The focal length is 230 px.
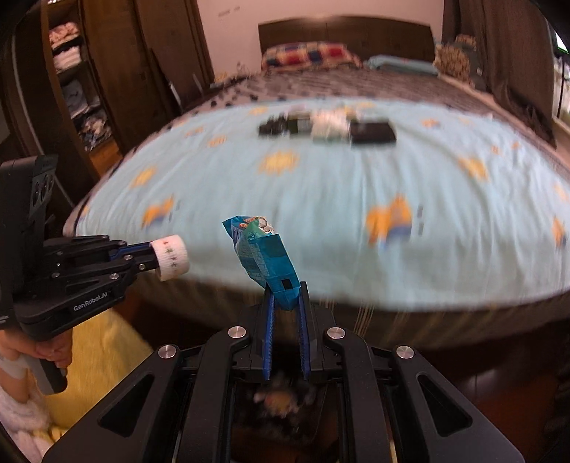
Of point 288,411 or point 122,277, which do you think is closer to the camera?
point 122,277

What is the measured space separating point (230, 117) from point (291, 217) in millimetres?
478

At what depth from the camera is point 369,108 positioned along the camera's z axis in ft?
1.451

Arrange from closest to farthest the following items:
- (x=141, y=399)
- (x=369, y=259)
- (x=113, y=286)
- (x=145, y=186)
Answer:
(x=141, y=399) < (x=113, y=286) < (x=369, y=259) < (x=145, y=186)

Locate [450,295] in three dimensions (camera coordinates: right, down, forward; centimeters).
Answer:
(15.3, 5.9, 16.3)

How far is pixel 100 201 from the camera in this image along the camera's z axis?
0.355 meters

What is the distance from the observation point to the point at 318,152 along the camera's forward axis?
0.308 meters

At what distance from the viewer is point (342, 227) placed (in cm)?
20.2

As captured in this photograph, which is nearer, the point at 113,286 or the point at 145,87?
the point at 113,286

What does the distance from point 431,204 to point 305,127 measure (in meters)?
0.251

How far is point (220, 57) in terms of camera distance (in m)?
1.616

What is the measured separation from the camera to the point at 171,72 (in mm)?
1199

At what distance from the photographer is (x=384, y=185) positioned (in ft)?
0.734

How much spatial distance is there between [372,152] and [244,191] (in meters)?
0.181

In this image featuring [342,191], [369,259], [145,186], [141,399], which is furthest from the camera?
[145,186]

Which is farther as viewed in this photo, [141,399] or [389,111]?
[389,111]

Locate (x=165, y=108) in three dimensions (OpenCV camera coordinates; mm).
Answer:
(-877, -912, 1328)

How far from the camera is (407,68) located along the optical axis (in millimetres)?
1082

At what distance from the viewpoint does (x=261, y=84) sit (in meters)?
1.035

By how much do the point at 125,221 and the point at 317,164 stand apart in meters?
0.296

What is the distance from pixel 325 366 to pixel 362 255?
0.457 ft

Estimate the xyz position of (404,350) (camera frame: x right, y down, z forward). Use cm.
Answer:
(4.1, 4.0, 6.1)

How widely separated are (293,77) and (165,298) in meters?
1.294
